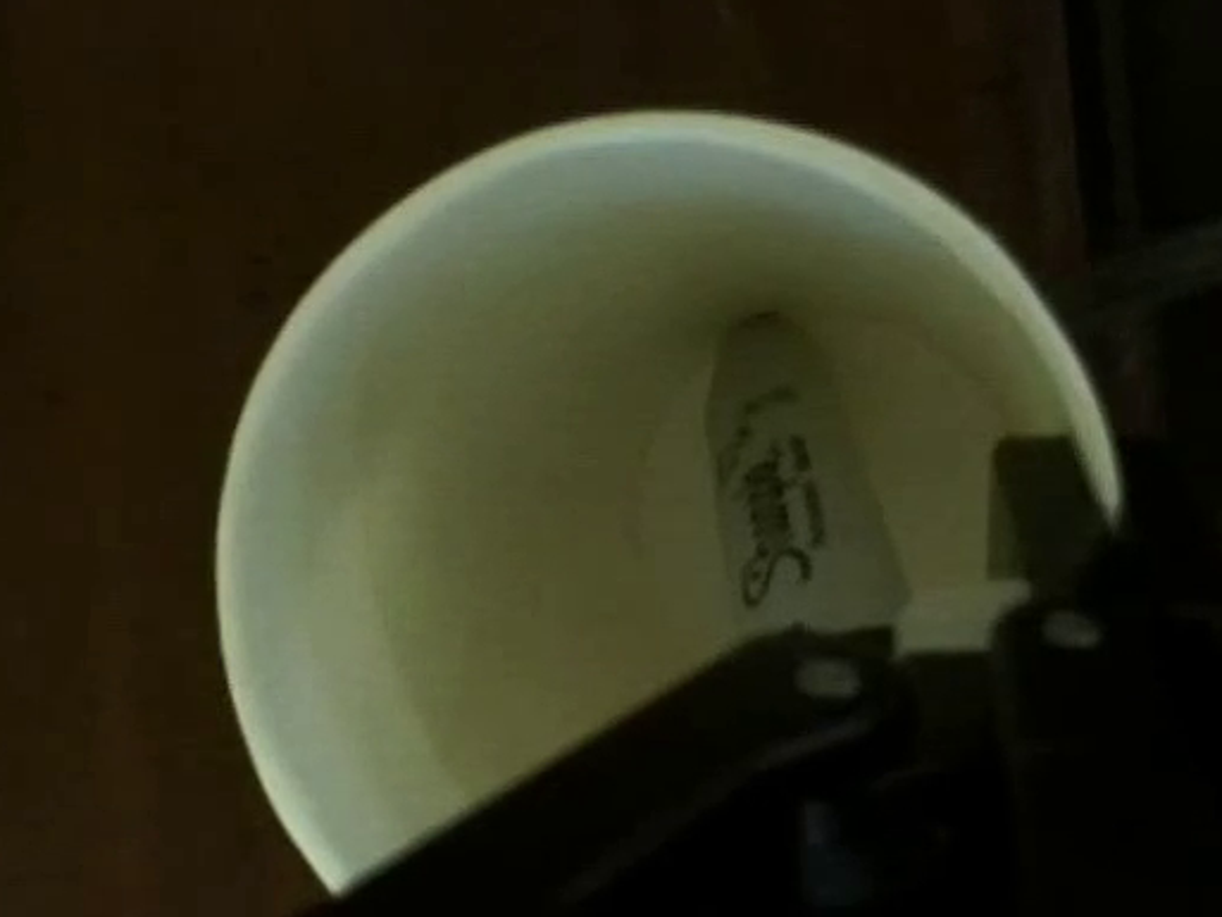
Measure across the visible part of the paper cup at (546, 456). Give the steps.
True span ≈ 8.2 cm
Edge pixels: (219, 610), (998, 246)
Span in pixels = √((998 - 219)² + (610 - 246)²) = 860 px
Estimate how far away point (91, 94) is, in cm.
29.9
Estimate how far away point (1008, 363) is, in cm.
17.0
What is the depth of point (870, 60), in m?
0.269
